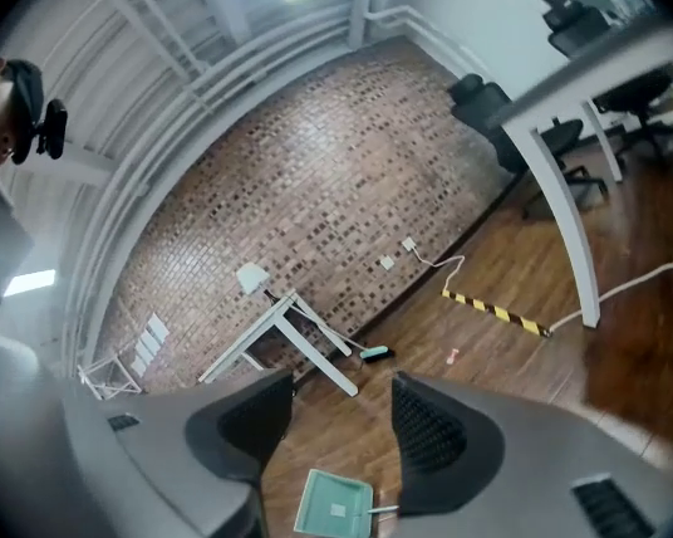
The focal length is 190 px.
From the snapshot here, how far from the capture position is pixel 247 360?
1518 mm

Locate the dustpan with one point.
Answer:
(333,507)

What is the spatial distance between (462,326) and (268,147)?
2006 mm

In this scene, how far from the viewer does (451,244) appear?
1579 mm

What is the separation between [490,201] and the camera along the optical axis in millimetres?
1548

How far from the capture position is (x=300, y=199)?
5.029 ft

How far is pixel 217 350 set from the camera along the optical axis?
5.293 feet

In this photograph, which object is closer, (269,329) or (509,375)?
(509,375)

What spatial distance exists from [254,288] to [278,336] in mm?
572

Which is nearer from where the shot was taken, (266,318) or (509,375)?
(509,375)

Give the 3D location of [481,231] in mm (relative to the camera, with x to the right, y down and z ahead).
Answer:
(1361, -362, 1486)

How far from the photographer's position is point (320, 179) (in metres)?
1.523

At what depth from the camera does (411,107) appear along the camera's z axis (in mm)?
1470

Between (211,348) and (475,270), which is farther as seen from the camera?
(211,348)

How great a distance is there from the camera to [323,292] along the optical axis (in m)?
1.593

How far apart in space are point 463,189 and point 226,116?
2.433 m

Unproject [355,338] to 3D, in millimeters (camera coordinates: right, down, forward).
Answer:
(173, 631, 1627)

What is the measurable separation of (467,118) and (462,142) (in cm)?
66.3
